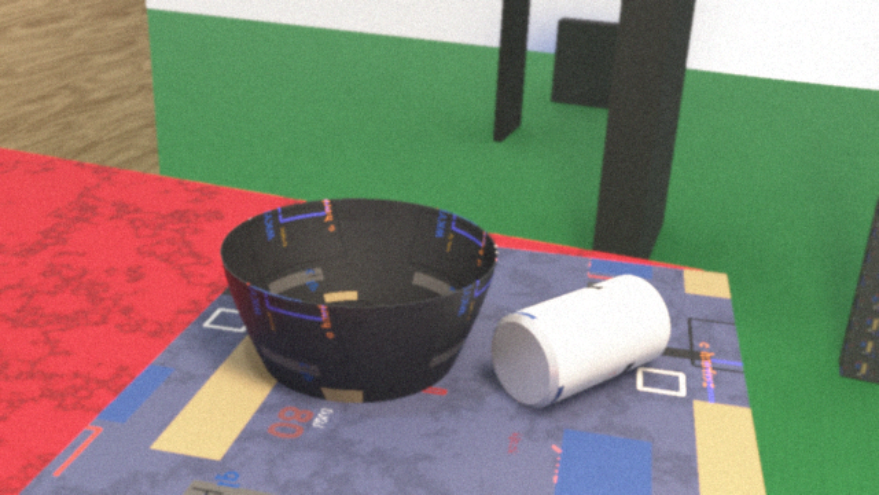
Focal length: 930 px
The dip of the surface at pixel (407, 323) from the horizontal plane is 77 deg.
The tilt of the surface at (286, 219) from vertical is 11 deg.
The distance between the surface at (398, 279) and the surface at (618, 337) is 0.202 m.
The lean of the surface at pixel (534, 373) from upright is 0 deg.
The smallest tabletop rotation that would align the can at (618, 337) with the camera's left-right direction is 38 deg.
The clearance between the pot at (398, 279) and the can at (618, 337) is 0.016 m.
